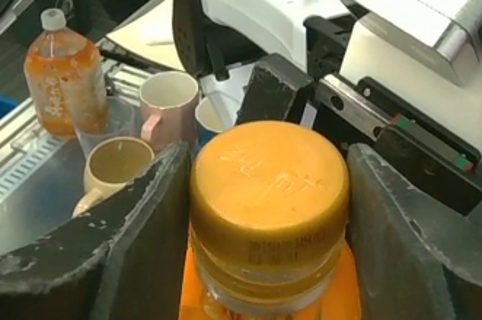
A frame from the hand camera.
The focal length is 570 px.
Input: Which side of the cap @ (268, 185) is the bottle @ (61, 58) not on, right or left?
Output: right
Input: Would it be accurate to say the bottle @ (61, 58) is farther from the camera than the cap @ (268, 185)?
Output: yes
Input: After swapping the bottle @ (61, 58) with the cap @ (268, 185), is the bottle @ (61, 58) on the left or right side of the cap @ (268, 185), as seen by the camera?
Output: right
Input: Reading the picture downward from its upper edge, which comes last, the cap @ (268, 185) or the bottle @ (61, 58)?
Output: the cap
